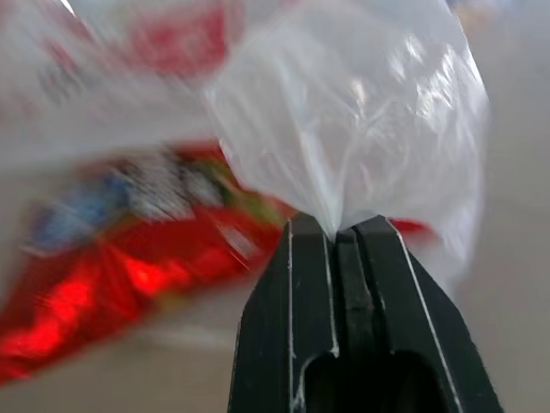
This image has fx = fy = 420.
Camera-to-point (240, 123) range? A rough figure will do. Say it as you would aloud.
Eleven centimetres.

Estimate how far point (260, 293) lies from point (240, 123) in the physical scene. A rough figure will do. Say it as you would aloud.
Six centimetres.

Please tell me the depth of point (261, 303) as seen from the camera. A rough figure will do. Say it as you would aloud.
Seven centimetres.

